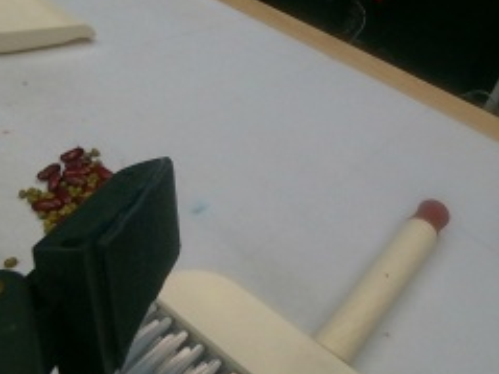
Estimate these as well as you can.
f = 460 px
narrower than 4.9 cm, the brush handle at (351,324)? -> yes
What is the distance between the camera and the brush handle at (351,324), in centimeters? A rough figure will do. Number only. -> 21
